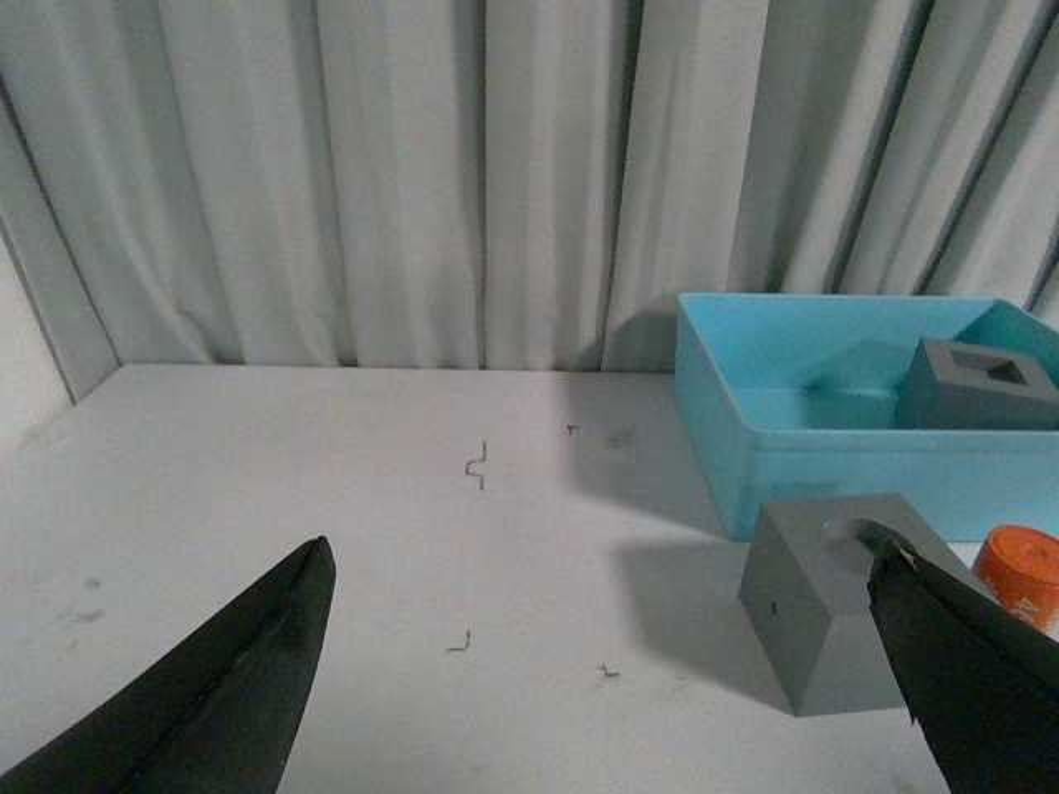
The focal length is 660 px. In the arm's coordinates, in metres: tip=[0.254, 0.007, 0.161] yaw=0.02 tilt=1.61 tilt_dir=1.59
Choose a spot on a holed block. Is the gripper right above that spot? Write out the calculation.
Holed block: at (821, 606)
Spot straight below the gripper: below the picture
Offset right in the picture ≈ 0.141 m
Offset up in the picture ≈ 0.161 m
Picture right, in the arm's axes = (cos(yaw), sin(yaw)) = (cos(0.02), sin(0.02)) = (1.000, 0.020)
Picture up, in the arm's axes = (-sin(yaw), cos(yaw)) = (-0.020, 1.000)
Move = offset right × picture right + offset up × picture up = 0.141 × (1.000, 0.020) + 0.161 × (-0.020, 1.000) = (0.138, 0.164) m
Target = tip + move = (0.254, 0.007) + (0.138, 0.164) = (0.392, 0.171) m
Distance to move = √(0.138² + 0.164²) = 0.214 m
Lined up (within 0.02 m)? 0.214 ≥ 0.02, so no
